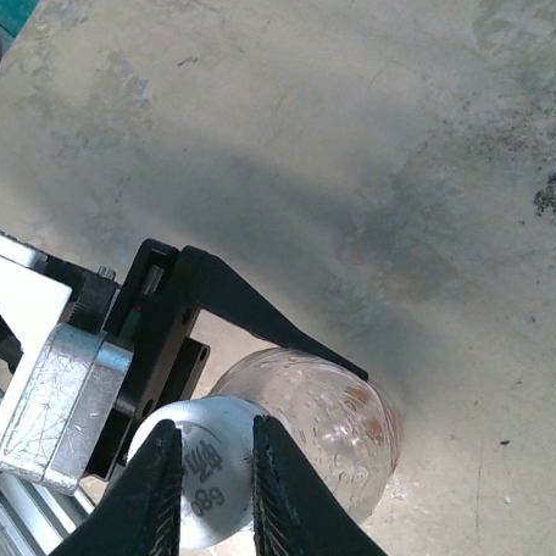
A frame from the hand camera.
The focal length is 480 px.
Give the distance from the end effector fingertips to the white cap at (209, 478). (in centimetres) 1.1
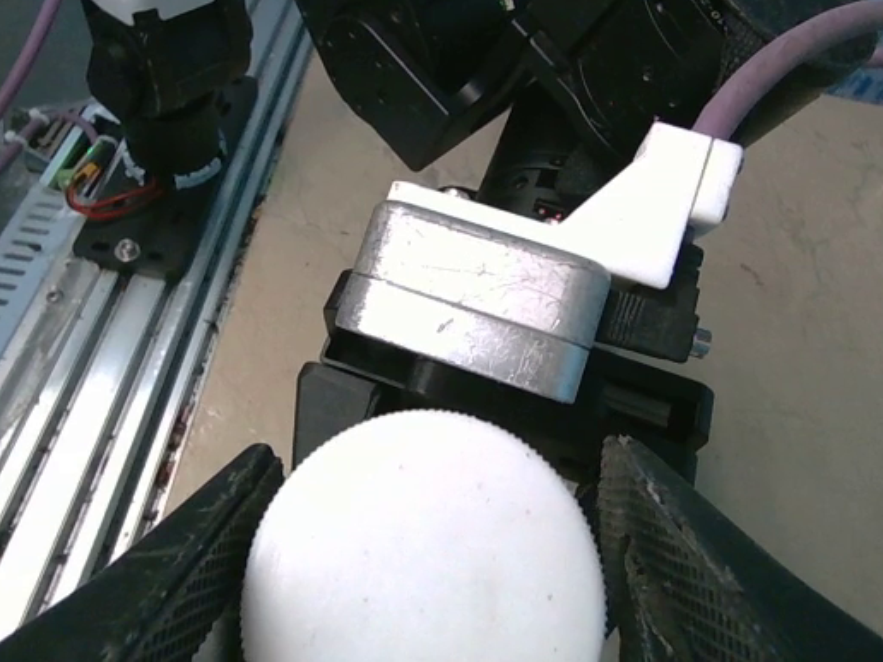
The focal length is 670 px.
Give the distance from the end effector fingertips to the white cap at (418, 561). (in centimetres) 2.6
